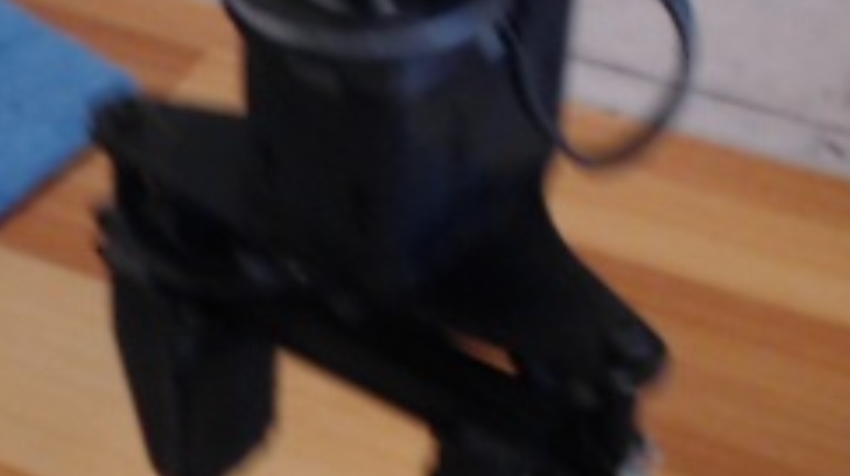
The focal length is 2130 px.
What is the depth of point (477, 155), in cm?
30.8
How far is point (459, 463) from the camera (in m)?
0.310
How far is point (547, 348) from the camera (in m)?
0.295
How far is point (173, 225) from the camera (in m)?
0.340
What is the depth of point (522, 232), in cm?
31.5
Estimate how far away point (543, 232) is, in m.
0.315
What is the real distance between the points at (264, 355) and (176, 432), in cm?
2.3
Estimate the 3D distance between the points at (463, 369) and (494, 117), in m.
0.038
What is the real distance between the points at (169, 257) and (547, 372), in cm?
6.6
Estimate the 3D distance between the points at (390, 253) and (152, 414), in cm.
7.1
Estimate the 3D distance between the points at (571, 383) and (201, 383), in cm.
7.3
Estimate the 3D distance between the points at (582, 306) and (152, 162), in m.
0.072
